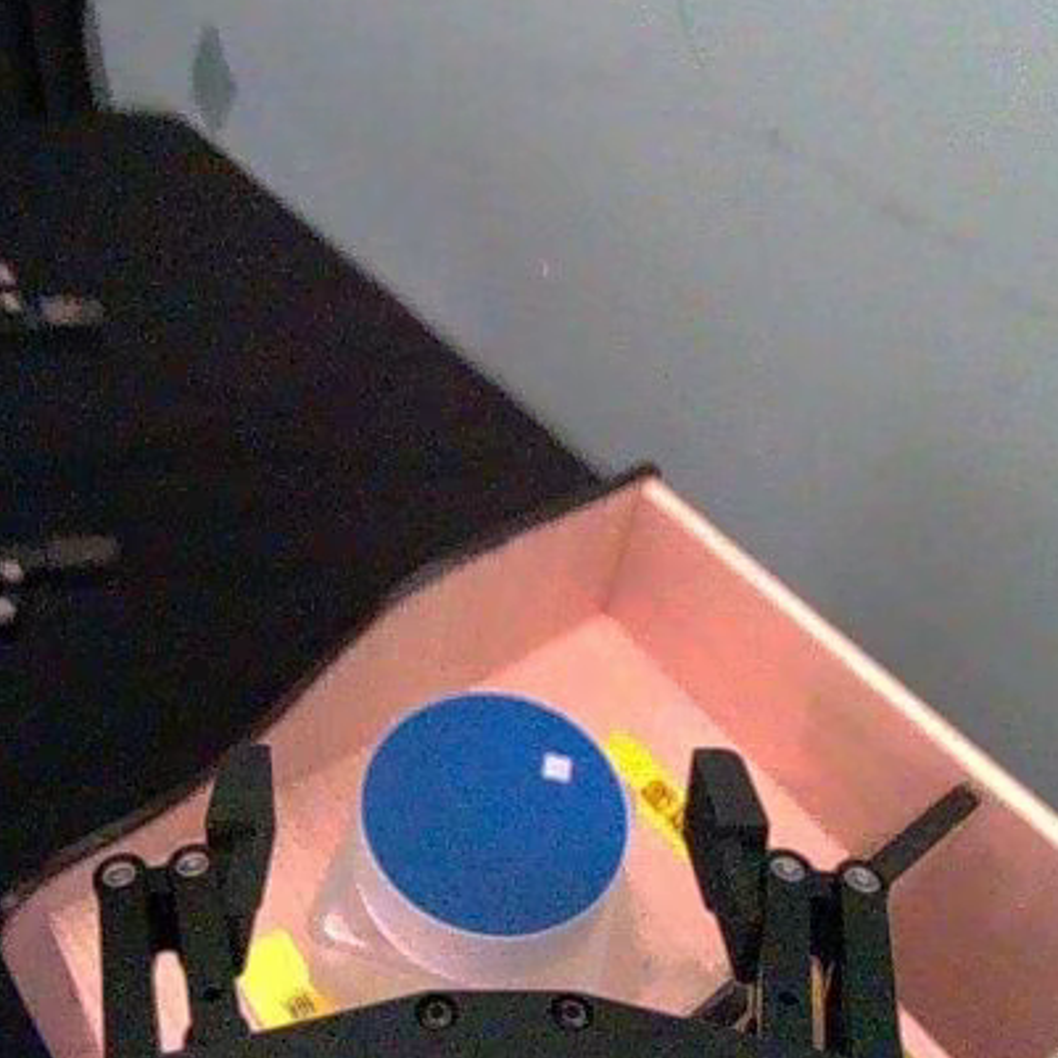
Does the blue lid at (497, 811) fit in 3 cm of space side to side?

no

